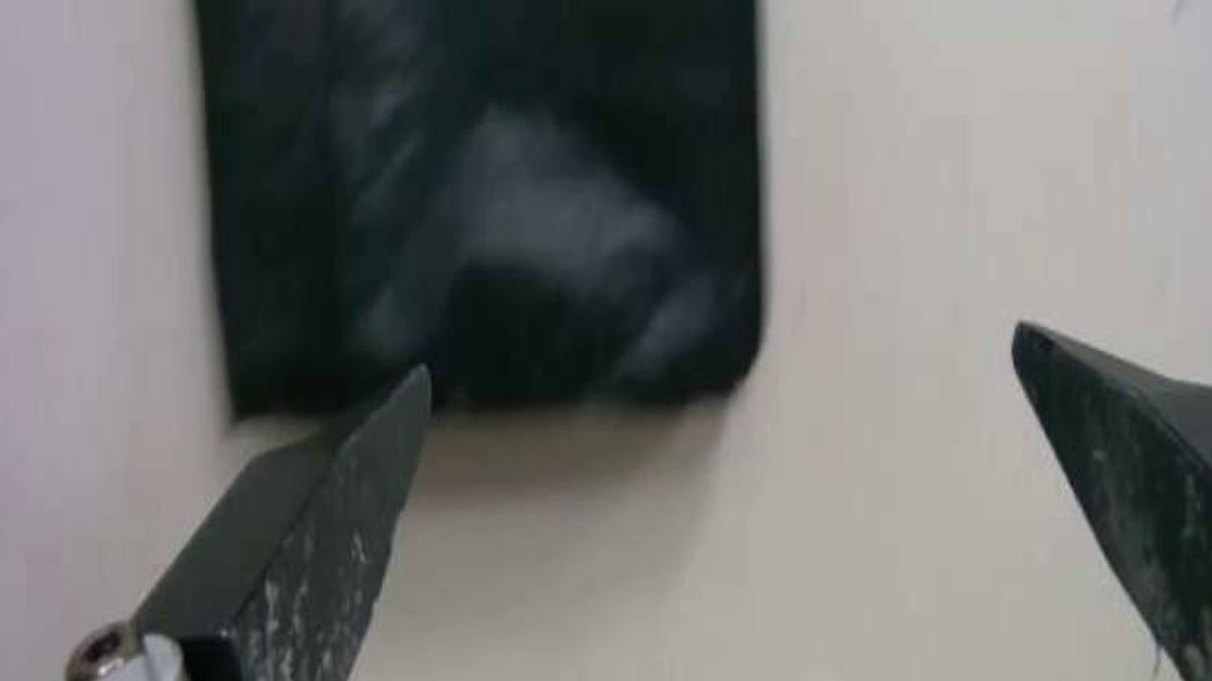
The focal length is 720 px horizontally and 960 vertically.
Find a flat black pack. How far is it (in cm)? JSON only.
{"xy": [474, 86], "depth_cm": 40.2}
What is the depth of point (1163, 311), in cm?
49.0
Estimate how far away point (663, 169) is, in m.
0.419
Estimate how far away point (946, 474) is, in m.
0.504
